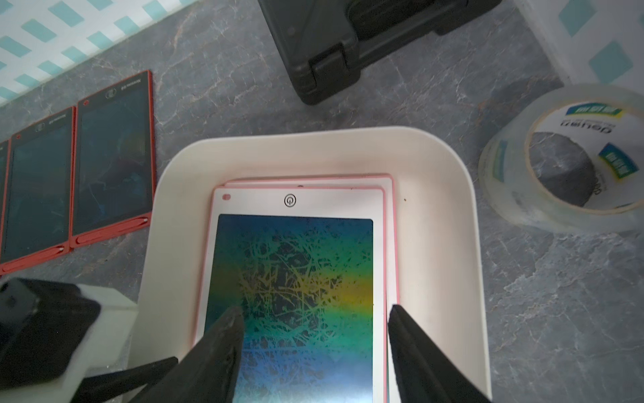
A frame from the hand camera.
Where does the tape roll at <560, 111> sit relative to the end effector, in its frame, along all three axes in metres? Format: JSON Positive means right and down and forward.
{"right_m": 0.191, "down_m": -0.064, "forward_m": 0.126}
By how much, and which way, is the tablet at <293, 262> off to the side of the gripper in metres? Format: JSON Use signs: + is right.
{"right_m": -0.025}
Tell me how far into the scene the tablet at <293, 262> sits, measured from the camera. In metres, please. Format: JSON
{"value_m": 0.226}
